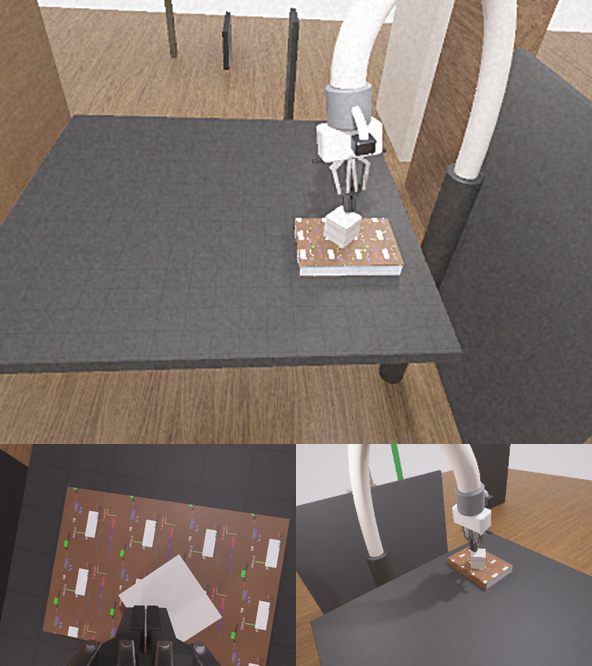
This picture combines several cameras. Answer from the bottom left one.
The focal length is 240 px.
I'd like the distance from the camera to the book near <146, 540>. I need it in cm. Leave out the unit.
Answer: 20.6
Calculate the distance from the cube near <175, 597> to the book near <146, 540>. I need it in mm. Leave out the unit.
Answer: 68
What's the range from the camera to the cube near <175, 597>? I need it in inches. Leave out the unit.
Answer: 6.1
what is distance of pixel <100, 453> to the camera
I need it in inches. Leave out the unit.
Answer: 9.5
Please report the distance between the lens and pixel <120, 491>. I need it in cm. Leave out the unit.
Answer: 23.7
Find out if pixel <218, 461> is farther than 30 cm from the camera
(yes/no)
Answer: no
